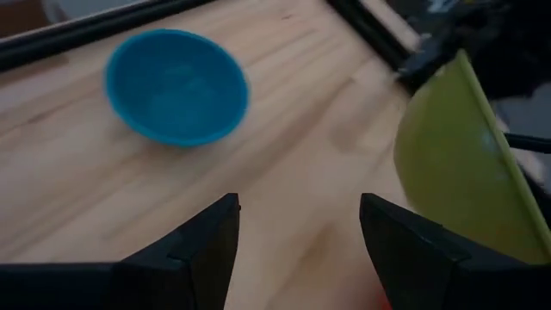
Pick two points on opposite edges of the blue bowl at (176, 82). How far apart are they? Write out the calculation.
Real size ~ 15.1 cm
Opposite edges: (105, 73), (247, 102)
Size in pixels = sqrt((247 - 105)**2 + (102 - 73)**2) = 145 px
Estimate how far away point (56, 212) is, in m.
0.28
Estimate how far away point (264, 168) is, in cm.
38.6
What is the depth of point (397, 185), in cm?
47.1
